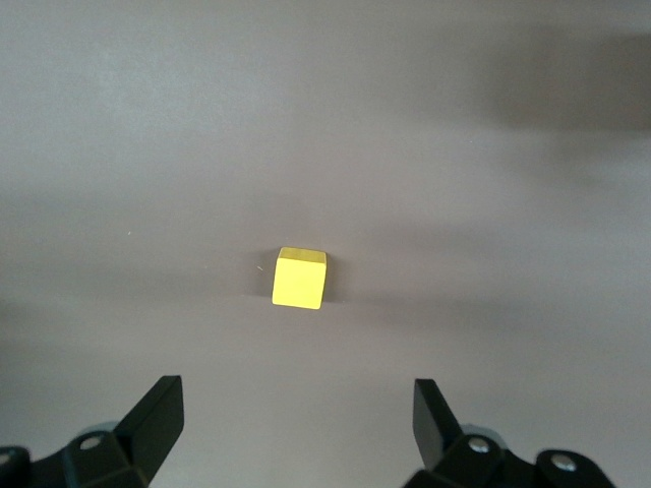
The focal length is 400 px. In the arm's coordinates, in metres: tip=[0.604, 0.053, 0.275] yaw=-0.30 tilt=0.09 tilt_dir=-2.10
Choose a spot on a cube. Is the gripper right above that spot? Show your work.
Cube: at (300, 278)
Going straight down, the gripper lands at: (319, 254)
Error right in the picture ≈ -0.018 m
Error up in the picture ≈ -0.019 m
Picture right, in the arm's axes = (cos(yaw), sin(yaw)) = (cos(-0.30), sin(-0.30)) = (0.955, -0.296)
Picture up, in the arm's axes = (-sin(yaw), cos(yaw)) = (0.296, 0.955)
Move = error right × picture right + error up × picture up = -0.018 × (0.955, -0.296) + (-0.019) × (0.296, 0.955) = (-0.023, -0.013) m
New position = tip + move = (0.604, 0.053) + (-0.023, -0.013) = (0.581, 0.040) m
Distance to move = √((-0.023)² + (-0.013)²) = 0.026 m
Lined up (within 0.02 m)? 0.026 ≥ 0.02, so no
